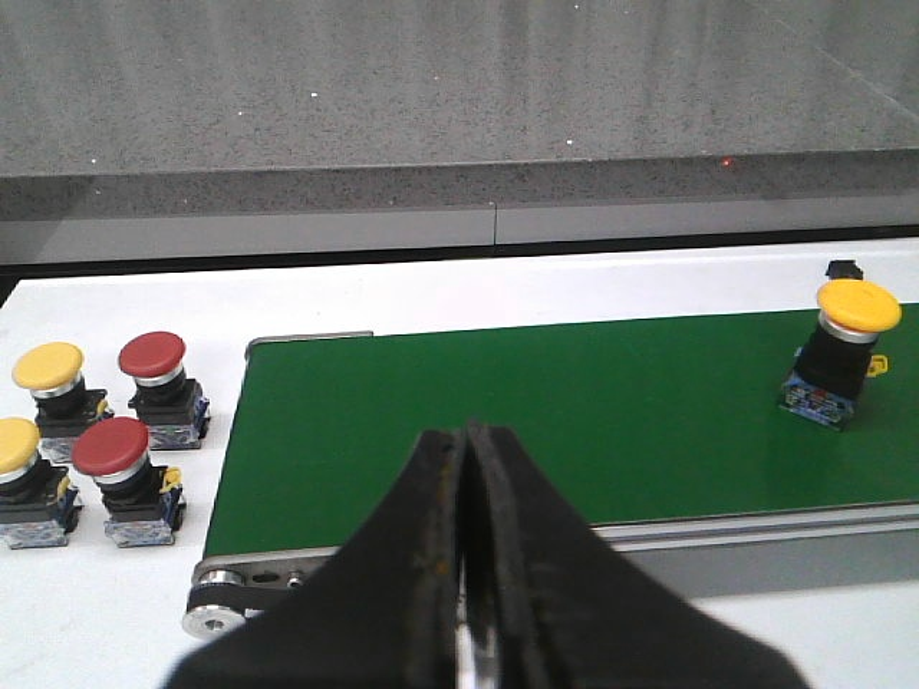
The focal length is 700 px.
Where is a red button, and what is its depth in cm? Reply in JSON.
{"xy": [151, 355], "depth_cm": 42.2}
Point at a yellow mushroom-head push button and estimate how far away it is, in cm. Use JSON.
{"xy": [49, 369], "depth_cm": 41.1}
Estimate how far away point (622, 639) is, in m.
0.060
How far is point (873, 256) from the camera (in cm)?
63.1
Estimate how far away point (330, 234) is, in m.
0.615
